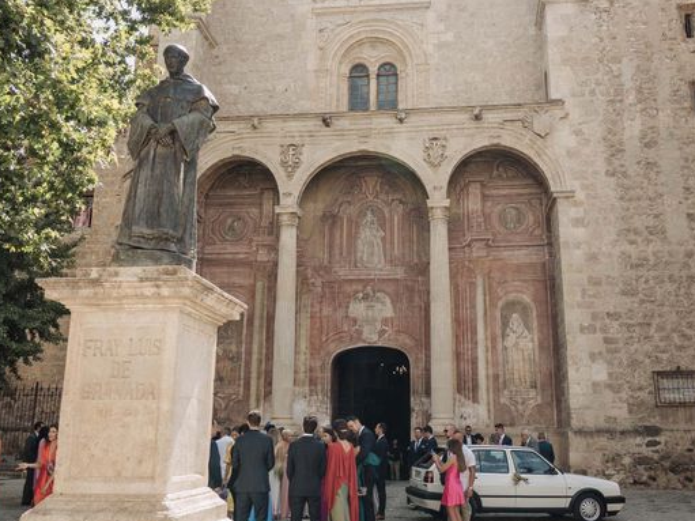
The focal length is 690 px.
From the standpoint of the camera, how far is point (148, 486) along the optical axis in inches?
176

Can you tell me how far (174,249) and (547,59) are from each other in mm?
16312

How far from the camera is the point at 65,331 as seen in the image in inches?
787

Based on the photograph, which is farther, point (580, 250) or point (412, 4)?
point (412, 4)

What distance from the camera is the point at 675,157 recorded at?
687 inches

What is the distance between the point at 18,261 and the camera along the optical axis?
1384 centimetres

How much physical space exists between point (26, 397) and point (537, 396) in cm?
1417

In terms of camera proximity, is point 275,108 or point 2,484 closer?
point 2,484

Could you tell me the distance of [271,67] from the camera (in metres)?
22.3

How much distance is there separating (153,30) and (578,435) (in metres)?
17.3

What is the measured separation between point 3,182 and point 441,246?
10.4 m

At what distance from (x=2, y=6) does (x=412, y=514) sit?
34.4ft

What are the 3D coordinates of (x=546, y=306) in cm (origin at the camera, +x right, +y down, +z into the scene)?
(537, 125, 1833)

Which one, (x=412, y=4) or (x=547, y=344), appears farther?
(x=412, y=4)

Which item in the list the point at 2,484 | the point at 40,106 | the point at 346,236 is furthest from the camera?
the point at 346,236

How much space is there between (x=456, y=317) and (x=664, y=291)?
5296 mm

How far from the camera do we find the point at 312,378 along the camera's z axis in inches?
746

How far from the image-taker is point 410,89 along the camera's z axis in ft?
70.2

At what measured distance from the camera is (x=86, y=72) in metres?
11.2

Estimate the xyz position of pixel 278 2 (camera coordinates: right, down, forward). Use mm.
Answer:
(-2270, -8494, 22633)

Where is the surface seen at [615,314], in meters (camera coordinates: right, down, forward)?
(6.59, 1.34, 16.62)

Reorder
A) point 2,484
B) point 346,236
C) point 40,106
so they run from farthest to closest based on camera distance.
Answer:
point 346,236
point 2,484
point 40,106

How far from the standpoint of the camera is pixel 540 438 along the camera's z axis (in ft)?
50.9
